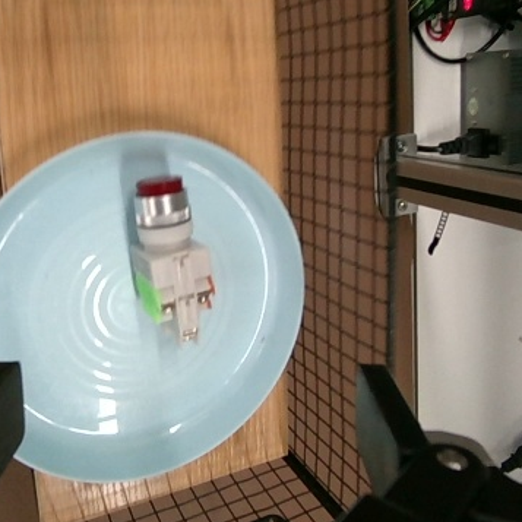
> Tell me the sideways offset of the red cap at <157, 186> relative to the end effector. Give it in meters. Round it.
0.02 m left.
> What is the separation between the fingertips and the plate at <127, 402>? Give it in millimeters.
159 mm.
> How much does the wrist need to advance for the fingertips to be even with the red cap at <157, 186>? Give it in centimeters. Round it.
11 cm.
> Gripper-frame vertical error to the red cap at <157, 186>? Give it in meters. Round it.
0.05 m up.
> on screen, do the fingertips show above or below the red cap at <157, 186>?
Below.
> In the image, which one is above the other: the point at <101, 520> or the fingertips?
The fingertips.
